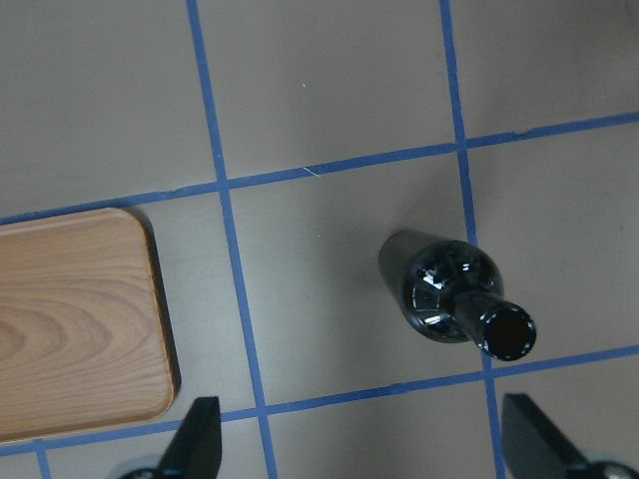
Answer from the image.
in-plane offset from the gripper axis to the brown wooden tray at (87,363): Left by 0.260 m and down by 0.107 m.
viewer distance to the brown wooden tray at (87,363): 0.484 m.
